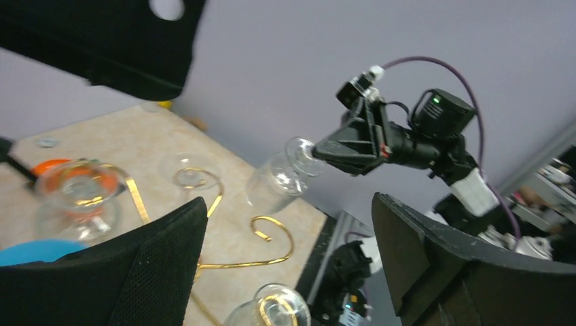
Say the depth of the surface at 208,293. (Unit: centimetres) A rough figure will do. Format: JSON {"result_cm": 58}
Say the depth of the surface at 191,39. (Unit: centimetres) A rough figure will do. Format: JSON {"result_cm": 24}
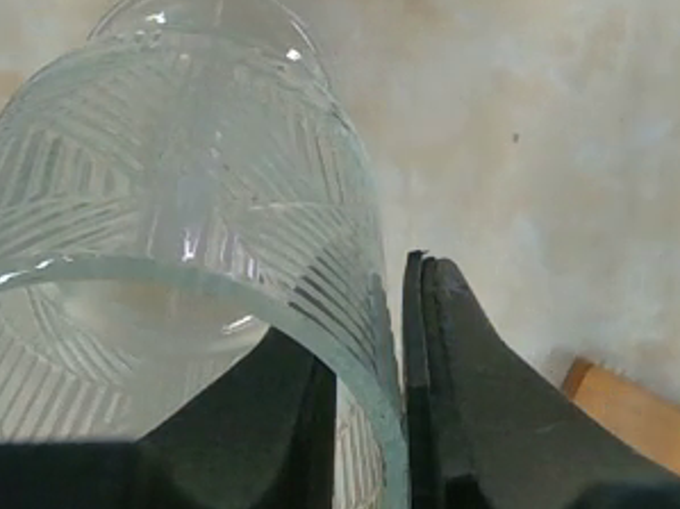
Say the depth of the surface at 48,357. (Unit: centimetres) A rough figure will do. Format: JSON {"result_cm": 15}
Say the depth of the surface at 285,105. (Unit: centimetres) A rough figure will do. Format: JSON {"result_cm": 15}
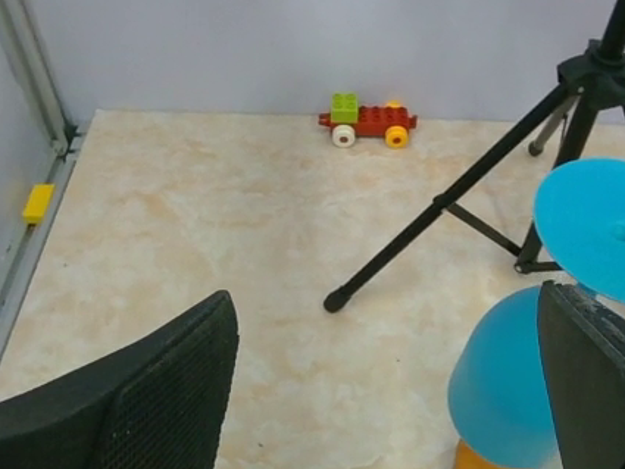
Say the depth of the surface at 19,422. (Unit: centimetres) A rough figure will do. Format: JSON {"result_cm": 8}
Say the depth of the surface at 468,163. (Unit: centimetres) A rough figure will do. Format: JSON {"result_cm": 76}
